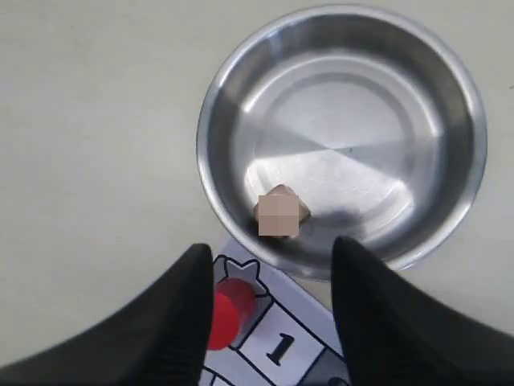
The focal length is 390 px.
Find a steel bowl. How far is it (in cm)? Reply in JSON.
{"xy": [343, 104], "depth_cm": 29.4}
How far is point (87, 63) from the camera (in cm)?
34.1
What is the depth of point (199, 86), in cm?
31.9
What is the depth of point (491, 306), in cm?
26.0
